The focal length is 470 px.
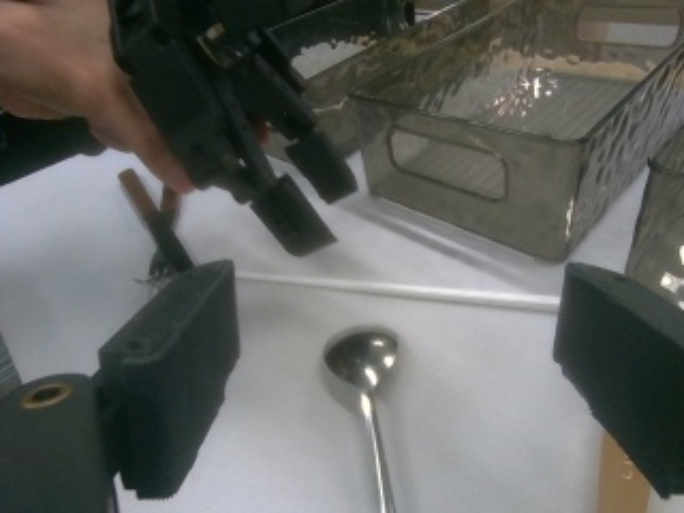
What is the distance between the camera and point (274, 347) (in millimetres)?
250

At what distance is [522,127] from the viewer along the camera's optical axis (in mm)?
374

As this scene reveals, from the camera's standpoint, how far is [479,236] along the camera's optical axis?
287 millimetres

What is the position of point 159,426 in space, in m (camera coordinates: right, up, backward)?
(-0.027, -0.025, -0.068)

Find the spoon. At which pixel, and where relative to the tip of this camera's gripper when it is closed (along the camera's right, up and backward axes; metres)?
(362,358), offset (-0.002, -0.043, -0.117)

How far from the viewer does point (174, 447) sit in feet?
0.23

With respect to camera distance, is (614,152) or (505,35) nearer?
(614,152)

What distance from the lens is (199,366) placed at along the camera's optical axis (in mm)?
80

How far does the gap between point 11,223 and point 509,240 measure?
1.360ft

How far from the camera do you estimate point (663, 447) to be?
0.07 metres

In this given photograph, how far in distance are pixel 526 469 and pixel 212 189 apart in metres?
0.32

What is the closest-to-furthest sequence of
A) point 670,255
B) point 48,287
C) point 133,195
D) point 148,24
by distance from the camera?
point 148,24
point 670,255
point 48,287
point 133,195

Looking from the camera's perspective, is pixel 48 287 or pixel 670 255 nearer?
pixel 670 255

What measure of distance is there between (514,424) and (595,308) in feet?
0.41

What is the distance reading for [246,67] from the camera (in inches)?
8.96

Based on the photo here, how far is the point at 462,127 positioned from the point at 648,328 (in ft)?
0.63

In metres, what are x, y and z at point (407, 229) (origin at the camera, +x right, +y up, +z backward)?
(0.043, 0.018, -0.306)

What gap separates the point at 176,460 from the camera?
72 mm
